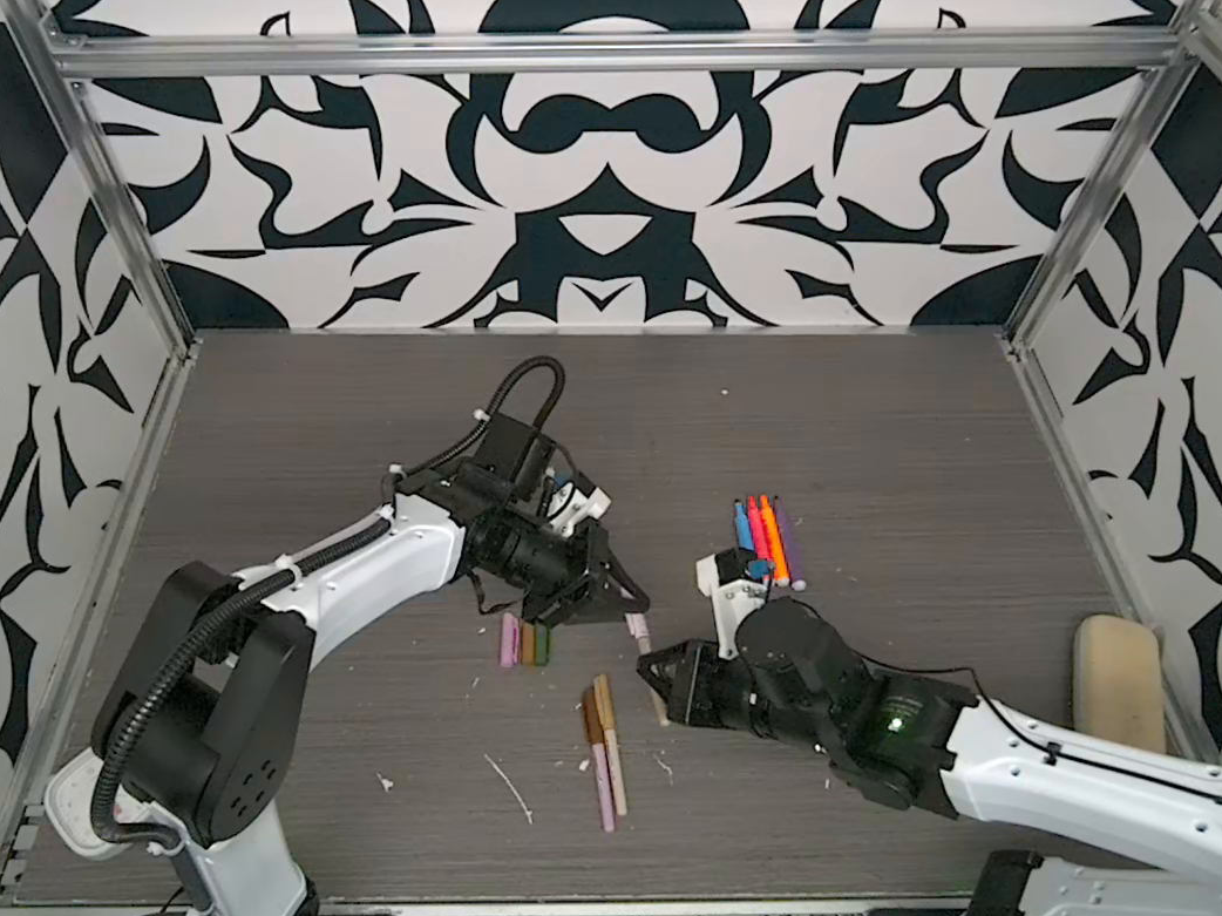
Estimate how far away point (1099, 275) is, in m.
1.13
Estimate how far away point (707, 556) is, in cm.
76.2
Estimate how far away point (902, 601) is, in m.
0.98
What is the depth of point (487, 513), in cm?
67.0
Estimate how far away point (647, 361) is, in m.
1.27
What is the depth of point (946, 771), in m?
0.56
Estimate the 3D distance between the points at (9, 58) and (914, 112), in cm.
98.7
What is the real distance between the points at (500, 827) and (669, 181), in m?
0.75
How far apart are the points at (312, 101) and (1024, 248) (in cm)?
91.3
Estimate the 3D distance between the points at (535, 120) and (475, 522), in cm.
56.3
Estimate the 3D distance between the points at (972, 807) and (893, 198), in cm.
79.0
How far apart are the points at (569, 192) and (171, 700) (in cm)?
79.6
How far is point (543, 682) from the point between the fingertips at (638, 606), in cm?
15.2
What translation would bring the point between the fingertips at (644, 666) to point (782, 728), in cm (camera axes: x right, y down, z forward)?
8.9, 0.7, -14.3
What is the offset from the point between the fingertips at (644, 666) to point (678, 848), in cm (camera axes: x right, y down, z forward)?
3.2, 16.9, 1.2
